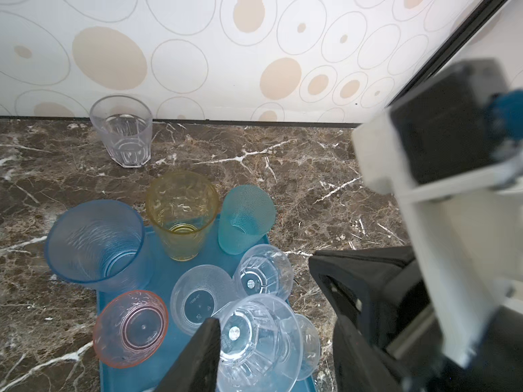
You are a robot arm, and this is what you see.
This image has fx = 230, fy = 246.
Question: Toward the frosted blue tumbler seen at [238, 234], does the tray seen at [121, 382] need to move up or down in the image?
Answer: up

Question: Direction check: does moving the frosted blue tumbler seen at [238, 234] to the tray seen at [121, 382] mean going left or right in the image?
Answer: left

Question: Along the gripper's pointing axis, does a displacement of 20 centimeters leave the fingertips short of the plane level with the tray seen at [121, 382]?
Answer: no

